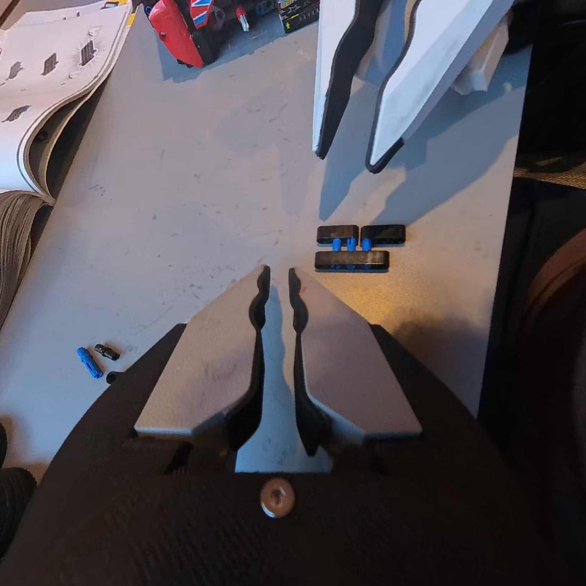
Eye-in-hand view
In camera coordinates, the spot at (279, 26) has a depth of 24.0 cm.
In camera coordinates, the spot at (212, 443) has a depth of 6.5 cm.
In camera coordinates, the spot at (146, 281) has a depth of 18.8 cm.
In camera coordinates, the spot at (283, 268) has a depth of 17.0 cm.
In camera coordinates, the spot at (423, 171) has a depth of 17.1 cm.
